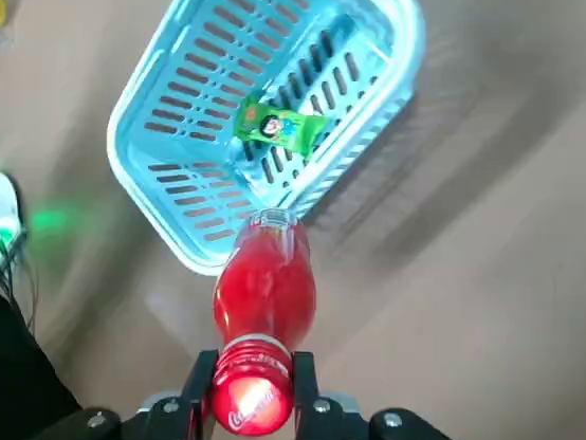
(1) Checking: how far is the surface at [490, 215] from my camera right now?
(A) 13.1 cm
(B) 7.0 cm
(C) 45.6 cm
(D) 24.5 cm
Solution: C
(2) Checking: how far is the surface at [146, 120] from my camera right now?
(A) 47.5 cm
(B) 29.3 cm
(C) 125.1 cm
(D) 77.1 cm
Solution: A
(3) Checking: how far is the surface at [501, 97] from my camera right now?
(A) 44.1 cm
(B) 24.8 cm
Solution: A
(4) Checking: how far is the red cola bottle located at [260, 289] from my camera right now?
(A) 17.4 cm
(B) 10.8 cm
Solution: A
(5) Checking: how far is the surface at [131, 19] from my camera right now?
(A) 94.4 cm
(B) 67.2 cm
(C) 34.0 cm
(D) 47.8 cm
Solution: B
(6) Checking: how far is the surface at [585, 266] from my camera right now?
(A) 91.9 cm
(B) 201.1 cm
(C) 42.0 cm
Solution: C
